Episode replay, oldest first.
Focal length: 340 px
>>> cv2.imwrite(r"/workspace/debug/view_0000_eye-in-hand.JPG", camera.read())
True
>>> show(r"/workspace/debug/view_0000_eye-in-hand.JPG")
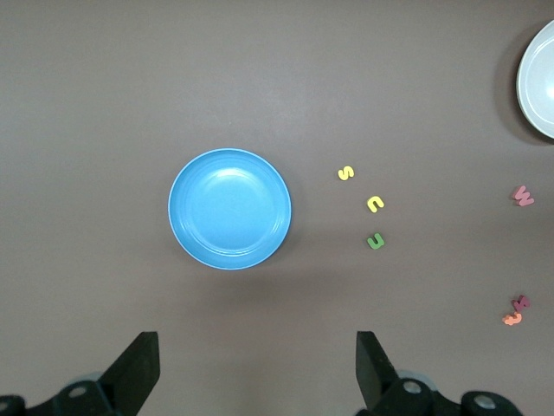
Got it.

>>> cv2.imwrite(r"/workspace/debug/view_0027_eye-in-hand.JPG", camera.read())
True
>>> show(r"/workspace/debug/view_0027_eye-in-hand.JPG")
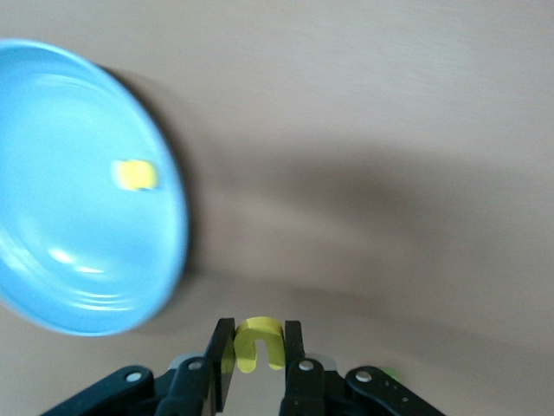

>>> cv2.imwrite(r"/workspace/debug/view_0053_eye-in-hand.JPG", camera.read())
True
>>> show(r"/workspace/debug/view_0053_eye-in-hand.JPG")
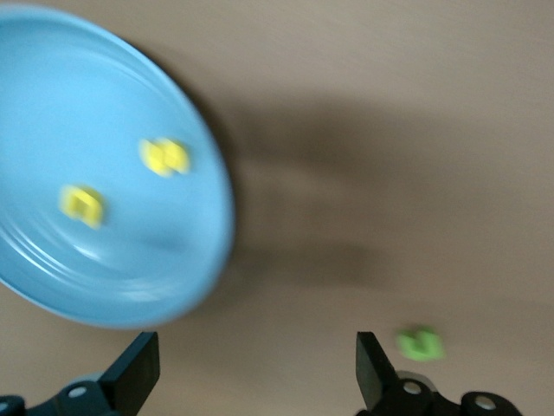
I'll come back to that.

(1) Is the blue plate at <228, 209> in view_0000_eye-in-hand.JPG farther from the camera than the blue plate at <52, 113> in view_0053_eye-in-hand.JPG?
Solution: Yes
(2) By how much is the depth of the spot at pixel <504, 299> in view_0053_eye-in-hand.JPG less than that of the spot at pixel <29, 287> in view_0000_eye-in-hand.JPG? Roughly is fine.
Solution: 361 millimeters
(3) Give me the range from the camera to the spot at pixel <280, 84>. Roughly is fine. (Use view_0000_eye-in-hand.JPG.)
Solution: 536 millimeters
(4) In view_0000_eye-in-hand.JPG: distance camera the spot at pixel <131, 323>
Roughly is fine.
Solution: 590 millimeters
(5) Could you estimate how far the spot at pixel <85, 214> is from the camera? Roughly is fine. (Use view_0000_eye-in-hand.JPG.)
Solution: 562 millimeters
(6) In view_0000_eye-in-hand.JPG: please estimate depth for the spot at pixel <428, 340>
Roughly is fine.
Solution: 601 millimeters
